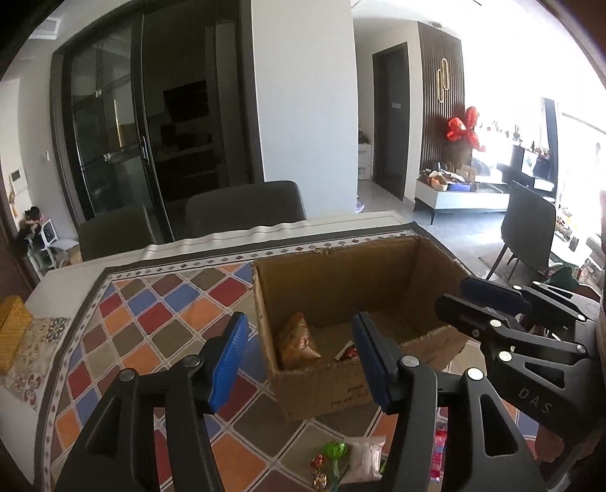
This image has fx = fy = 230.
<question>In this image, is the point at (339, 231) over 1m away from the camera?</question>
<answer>No.</answer>
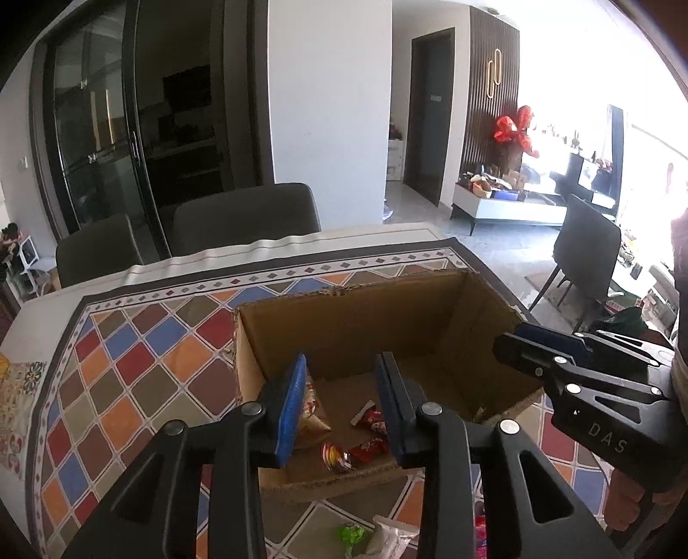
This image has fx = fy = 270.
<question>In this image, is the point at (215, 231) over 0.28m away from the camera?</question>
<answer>Yes.</answer>
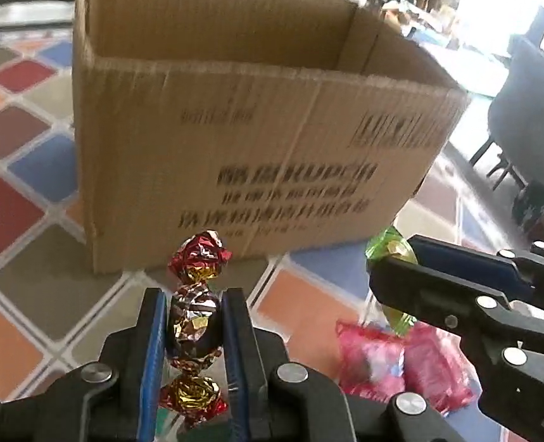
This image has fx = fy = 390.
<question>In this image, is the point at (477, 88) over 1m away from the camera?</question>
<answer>Yes.</answer>
